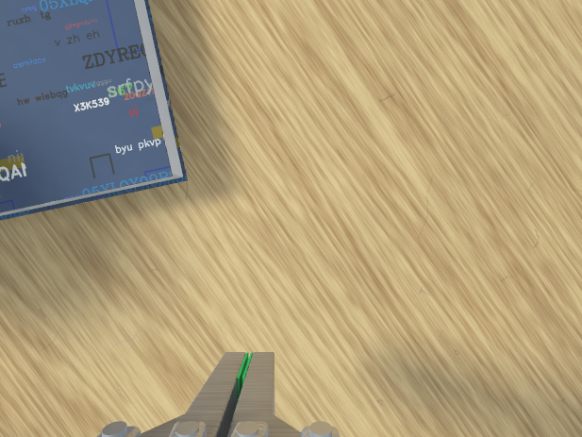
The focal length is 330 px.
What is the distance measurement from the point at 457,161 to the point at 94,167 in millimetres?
167

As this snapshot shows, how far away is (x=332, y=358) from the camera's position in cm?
16.5

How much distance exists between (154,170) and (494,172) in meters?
0.160

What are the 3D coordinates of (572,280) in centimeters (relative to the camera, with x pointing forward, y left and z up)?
(16.3, -14.0, -3.1)

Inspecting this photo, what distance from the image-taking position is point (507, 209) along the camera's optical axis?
162 mm

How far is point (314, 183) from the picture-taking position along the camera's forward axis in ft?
0.534

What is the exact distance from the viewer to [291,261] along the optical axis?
164 mm

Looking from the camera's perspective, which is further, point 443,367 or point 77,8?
point 443,367

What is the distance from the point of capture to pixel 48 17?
0.141 meters

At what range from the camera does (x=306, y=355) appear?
165 mm

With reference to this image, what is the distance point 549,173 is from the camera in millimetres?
162

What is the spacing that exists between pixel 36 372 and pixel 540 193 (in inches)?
10.47

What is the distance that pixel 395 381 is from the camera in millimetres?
165

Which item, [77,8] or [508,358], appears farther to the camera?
[508,358]

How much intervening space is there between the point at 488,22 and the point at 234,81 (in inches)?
5.02

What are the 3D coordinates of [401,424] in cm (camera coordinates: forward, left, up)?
(16.5, -5.5, -10.3)
